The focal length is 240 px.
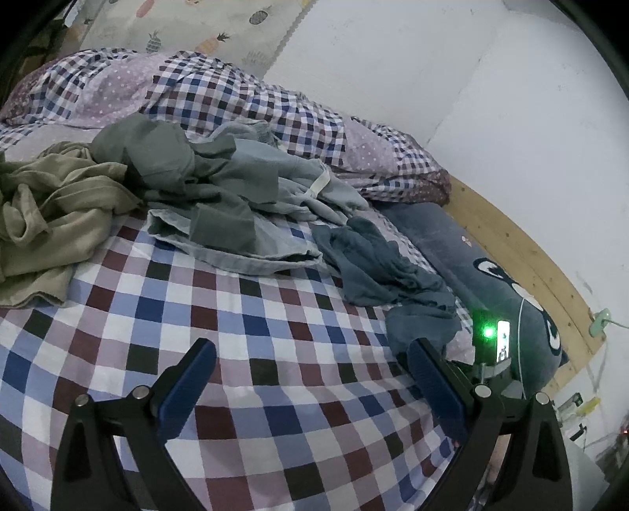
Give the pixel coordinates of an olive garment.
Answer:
(51,204)

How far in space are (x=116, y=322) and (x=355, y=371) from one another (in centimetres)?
24.4

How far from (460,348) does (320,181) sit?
1.633 feet

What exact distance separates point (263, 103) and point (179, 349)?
27.00 inches

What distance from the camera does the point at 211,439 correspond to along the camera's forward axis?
0.114 meters

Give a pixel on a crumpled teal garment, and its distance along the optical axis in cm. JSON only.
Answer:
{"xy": [385, 267], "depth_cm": 38.9}

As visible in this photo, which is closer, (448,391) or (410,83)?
(448,391)

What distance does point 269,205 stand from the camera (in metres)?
0.374

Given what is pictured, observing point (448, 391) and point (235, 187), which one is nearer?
point (448, 391)

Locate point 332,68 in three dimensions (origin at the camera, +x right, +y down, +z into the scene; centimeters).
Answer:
(11.3, -101.3, 88.3)

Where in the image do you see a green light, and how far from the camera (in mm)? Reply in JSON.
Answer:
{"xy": [488, 333], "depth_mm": 191}

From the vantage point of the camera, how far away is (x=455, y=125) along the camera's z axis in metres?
1.124

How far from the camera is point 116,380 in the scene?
0.111 metres

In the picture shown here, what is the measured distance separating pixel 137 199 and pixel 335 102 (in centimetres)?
115.2

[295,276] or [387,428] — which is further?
[295,276]

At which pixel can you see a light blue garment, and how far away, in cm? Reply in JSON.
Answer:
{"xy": [296, 171], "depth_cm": 51.2}

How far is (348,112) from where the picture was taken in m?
1.068

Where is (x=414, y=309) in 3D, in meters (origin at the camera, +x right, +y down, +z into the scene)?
(0.186, 0.066, 0.402)

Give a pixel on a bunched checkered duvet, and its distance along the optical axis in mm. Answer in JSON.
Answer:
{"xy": [236, 90], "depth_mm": 519}

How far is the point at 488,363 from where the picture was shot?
0.596ft

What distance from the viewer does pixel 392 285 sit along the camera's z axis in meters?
0.410

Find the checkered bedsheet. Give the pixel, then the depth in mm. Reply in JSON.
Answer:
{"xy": [236, 315], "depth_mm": 220}

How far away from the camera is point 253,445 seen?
123mm
